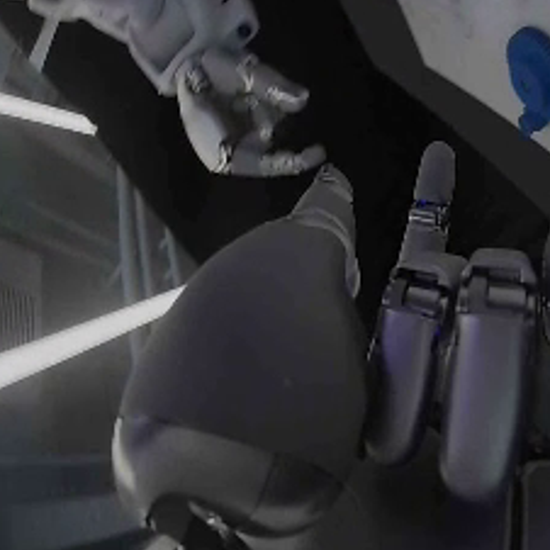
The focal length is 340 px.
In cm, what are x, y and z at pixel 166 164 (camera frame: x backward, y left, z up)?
(-125.9, 43.4, 33.5)

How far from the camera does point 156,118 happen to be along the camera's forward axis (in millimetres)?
1154

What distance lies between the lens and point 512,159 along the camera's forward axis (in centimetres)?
32.0

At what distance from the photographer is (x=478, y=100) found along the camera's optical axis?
12.86 inches

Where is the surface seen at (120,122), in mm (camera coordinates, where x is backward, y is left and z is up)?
(-1164, 607, 441)

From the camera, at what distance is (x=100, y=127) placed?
115.7 cm

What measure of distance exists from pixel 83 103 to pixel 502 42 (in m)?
1.34

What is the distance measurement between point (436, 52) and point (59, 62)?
1.30 metres

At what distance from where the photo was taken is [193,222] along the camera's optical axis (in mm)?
1382

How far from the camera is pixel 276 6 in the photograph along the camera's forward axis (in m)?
1.15

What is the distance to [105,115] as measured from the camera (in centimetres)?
114.3

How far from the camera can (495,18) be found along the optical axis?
19.5 centimetres

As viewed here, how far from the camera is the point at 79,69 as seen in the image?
1.04 m

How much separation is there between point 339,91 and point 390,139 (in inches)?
8.09

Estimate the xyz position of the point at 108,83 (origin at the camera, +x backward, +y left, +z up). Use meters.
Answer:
(-1.072, 0.632, 0.530)
